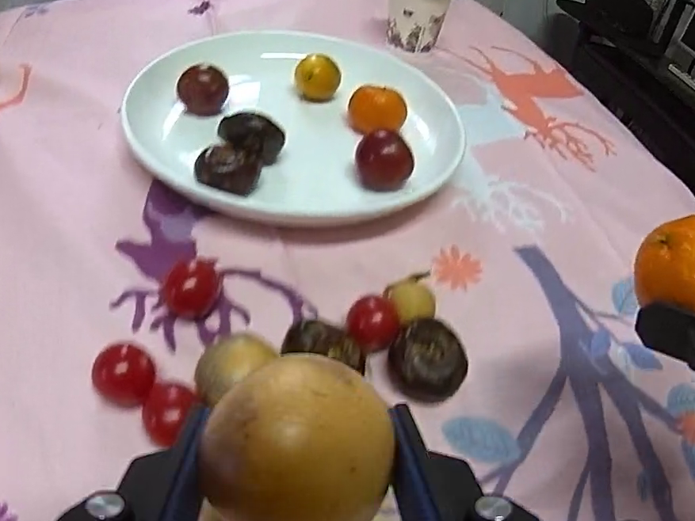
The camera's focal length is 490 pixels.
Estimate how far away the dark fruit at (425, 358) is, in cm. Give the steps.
Physical size ~ 4.1 cm
Edges: (407, 326), (447, 398)
Size in pixels = sqrt((447 - 407)**2 + (398 - 326)**2) = 82 px
Distance from the camera = focal length * physical size / size in pixels = 490 * 4.1 / 82 = 24.5 cm
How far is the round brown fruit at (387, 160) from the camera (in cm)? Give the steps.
Physical size ~ 3.8 cm
Edges: (355, 160), (414, 160)
Size in pixels = 414 - 355 = 59 px
Distance from the camera = focal length * physical size / size in pixels = 490 * 3.8 / 59 = 31.6 cm
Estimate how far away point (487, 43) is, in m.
0.52
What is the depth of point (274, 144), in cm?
31.5
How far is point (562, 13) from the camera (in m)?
1.14
